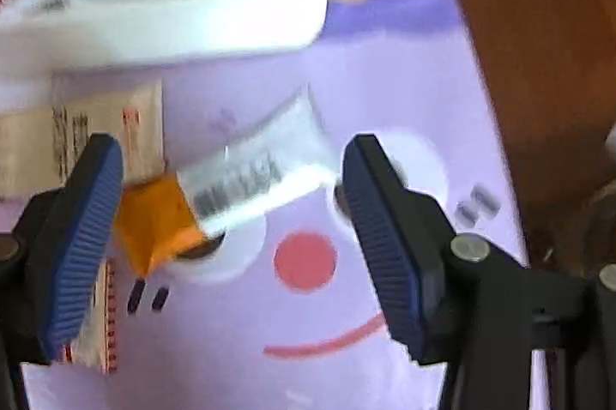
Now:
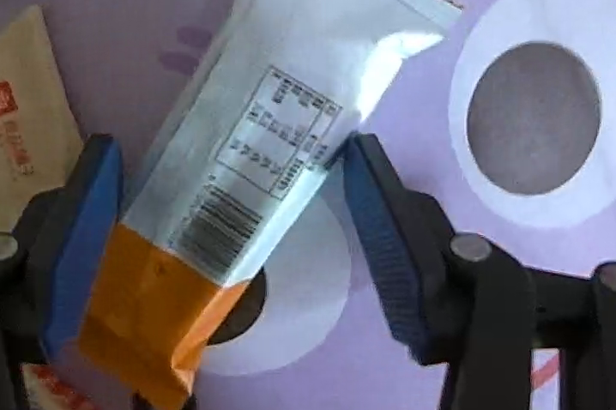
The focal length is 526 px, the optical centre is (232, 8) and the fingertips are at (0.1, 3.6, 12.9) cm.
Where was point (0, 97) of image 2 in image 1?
[132, 116]
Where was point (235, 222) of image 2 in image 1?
[219, 201]
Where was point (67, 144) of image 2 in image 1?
[157, 147]
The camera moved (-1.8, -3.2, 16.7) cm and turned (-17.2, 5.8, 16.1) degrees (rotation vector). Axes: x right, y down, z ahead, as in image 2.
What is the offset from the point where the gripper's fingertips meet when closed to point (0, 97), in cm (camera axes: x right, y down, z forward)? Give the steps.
In image 1: (132, 116)
Lens distortion: noticeable, but triangulation still works here
Corrected for the turn = (132, 116) rotated by (17.2, -5.8, -16.1) degrees = (91, -10)
Parallax in y = -10 − 97 = -107 px
Pixels from centre = -10 − 8 = -18 px
Depth = (focal length × move down − pixels from centre × move ahead) ÷ parallax = (526 × (-3.2) − (-18) × 16.7) ÷ (-107) = (-1683.2 − (-300.6)) ÷ (-107) = -1382.6 ÷ (-107) = 12.9 cm
Right of the camera ≈ -6.2 cm
Down from the camera ≈ 2.4 cm
From the fingertips = (right, down, depth) − fingertips = (-6.2, 2.4, 12.9) − (0.1, 3.6, 12.9) = (-6.3, -1.2, 0.0) cm
Between the fingers? no
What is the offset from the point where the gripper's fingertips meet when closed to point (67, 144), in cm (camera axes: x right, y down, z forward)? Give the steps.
In image 1: (157, 147)
Lens distortion: noticeable, but triangulation still works here
Corrected for the turn = (157, 147) rotated by (17.2, -5.8, -16.1) degrees = (125, 11)
Parallax in y = 11 − 144 = -133 px
Pixels from centre = 11 − 8 = 3 px
Depth = (focal length × move down − pixels from centre × move ahead) ÷ parallax = (526 × (-3.2) − 3 × 16.7) ÷ (-133) = (-1683.2 − 50.1) ÷ (-133) = -1733.3 ÷ (-133) = 13.0 cm
Right of the camera ≈ -4.3 cm
Down from the camera ≈ 3.6 cm
From the fingertips = (right, down, depth) − fingertips = (-4.3, 3.6, 13.0) − (0.1, 3.6, 12.9) = (-4.4, 0.0, 0.1) cm
Between the fingers? maybe
